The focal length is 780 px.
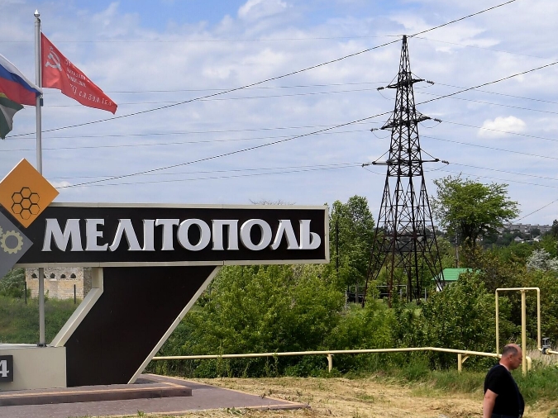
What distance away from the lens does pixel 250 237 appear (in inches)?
674

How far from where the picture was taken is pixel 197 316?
94.5ft

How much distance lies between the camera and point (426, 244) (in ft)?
157

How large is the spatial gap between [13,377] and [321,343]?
44.5ft

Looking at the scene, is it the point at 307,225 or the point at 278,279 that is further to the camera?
the point at 278,279

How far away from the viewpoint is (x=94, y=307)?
1583 cm

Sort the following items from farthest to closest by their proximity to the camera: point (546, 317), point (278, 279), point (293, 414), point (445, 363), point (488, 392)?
1. point (546, 317)
2. point (278, 279)
3. point (445, 363)
4. point (293, 414)
5. point (488, 392)

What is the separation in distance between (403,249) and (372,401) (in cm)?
4020

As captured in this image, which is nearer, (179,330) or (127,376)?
(127,376)

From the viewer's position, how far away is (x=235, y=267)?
30772 millimetres

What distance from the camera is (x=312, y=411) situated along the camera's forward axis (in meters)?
14.0

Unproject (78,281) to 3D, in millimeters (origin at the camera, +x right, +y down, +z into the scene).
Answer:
(-13697, 4933, 53457)

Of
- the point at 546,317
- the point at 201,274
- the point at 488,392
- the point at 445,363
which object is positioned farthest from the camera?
the point at 546,317

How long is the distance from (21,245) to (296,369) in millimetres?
9482

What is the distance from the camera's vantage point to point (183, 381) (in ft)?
58.6

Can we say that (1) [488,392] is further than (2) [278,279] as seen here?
No

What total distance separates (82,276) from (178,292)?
35.5 m

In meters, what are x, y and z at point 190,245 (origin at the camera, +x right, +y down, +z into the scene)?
(-1.88, 0.78, 16.65)

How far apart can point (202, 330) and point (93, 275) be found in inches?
513

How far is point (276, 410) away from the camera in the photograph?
13820 mm

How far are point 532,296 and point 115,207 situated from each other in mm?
23363

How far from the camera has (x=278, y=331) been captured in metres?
26.8

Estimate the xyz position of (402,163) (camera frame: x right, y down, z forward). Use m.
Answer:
(7.49, -2.74, 47.57)
